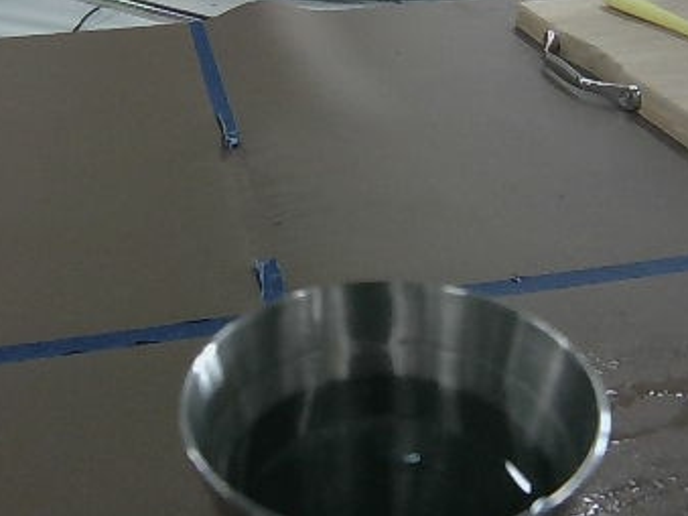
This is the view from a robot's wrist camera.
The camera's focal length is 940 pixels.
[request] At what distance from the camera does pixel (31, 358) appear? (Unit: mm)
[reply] About 319 mm.
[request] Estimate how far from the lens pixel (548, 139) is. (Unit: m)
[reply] Roughly 0.473 m.
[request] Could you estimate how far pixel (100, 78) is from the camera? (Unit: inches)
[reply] 22.6 in from the camera.
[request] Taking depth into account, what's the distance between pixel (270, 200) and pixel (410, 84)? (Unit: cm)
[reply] Somewhere around 16.4 cm.
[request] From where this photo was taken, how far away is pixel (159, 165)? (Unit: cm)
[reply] Estimated at 45.4 cm.
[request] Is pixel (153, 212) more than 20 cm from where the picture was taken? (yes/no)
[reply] yes
